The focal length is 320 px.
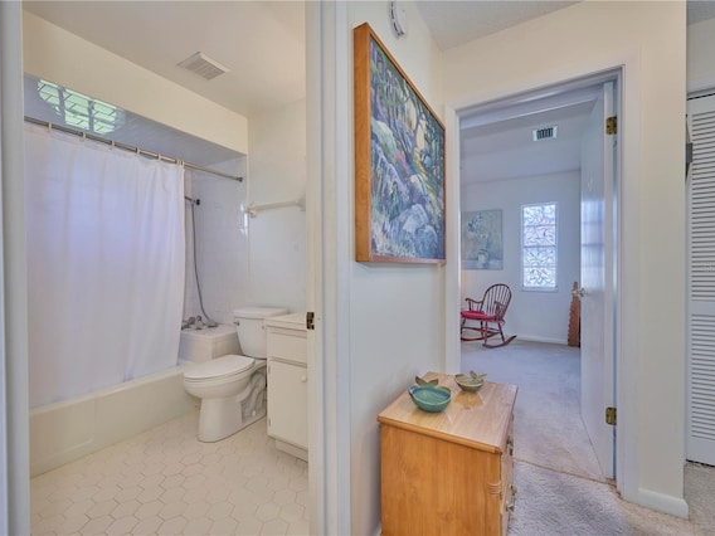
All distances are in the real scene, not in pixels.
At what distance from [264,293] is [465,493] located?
188 centimetres

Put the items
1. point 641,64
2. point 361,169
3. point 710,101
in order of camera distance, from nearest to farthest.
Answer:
1. point 361,169
2. point 641,64
3. point 710,101

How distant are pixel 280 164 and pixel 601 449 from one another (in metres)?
2.66

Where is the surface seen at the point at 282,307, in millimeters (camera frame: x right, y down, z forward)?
(-572, 300, 2398)

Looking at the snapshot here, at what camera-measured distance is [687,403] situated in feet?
5.85

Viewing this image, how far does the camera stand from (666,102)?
1441 millimetres

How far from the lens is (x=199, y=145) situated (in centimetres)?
244

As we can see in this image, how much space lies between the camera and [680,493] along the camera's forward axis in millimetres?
1426

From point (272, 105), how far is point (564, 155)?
10.8 feet

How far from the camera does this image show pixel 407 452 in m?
1.14

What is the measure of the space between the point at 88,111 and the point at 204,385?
1.83 meters

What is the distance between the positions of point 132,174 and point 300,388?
71.5 inches

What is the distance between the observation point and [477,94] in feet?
5.99

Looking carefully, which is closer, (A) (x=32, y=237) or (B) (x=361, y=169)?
(B) (x=361, y=169)

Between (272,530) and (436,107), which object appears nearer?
(272,530)

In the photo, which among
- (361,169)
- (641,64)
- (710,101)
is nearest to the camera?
(361,169)

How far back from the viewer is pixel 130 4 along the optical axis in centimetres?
149

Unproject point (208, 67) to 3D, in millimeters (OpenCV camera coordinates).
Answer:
(-935, -1251, 1963)

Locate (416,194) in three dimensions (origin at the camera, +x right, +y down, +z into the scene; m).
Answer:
(0.26, -0.34, 1.48)

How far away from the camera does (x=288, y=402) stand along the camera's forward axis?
1733 mm

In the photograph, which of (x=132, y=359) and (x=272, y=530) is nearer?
(x=272, y=530)

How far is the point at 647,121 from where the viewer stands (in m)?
1.48

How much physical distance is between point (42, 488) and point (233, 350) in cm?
124
